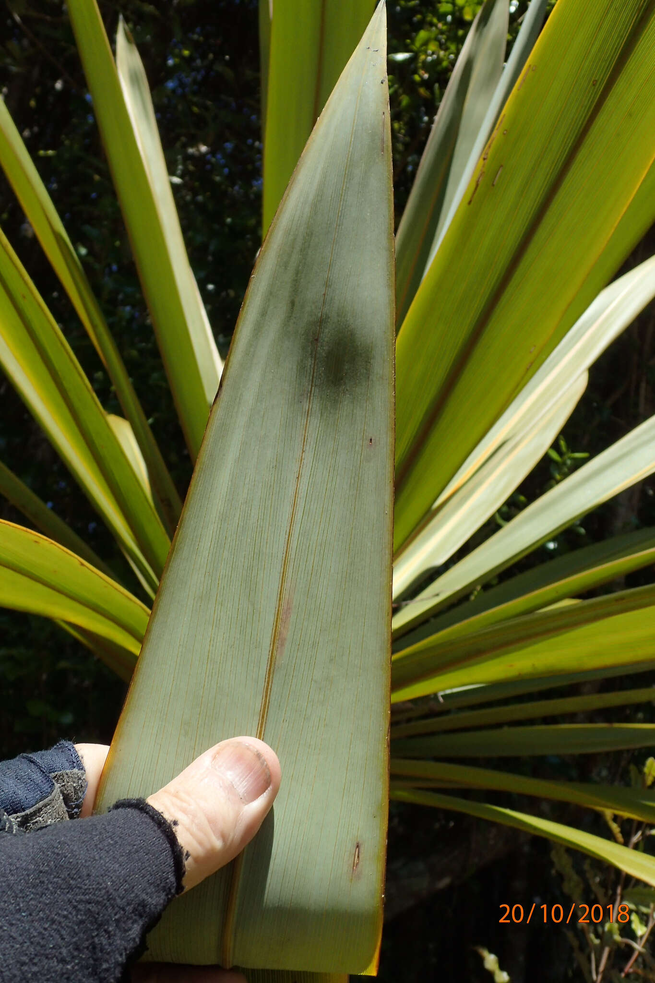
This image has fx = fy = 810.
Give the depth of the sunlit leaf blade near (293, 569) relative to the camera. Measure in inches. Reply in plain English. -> The camera is 8.6 inches from the sunlit leaf blade near (293, 569).
